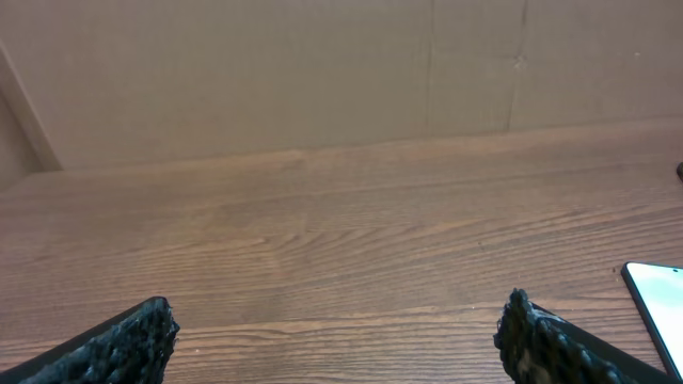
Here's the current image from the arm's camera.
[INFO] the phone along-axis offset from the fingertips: 157 millimeters
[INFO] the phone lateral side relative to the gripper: right
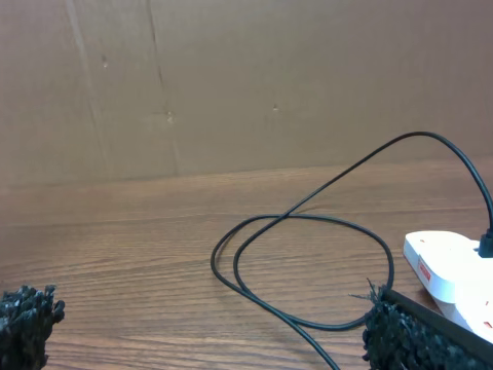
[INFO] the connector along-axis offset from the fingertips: 168 millimeters
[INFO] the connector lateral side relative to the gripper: right
